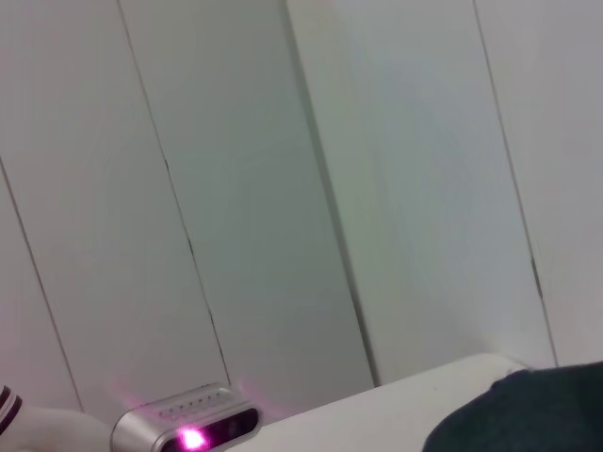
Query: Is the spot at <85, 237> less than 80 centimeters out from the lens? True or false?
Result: false
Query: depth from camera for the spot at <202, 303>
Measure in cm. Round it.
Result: Looks like 153 centimeters.
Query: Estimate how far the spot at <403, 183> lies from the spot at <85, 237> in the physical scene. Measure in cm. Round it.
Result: Close to 92 centimeters.
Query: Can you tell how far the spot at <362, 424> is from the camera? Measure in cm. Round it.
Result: Roughly 69 centimeters.
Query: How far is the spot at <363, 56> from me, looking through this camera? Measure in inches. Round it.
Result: 37 inches.
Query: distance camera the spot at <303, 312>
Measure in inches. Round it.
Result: Maybe 62 inches.
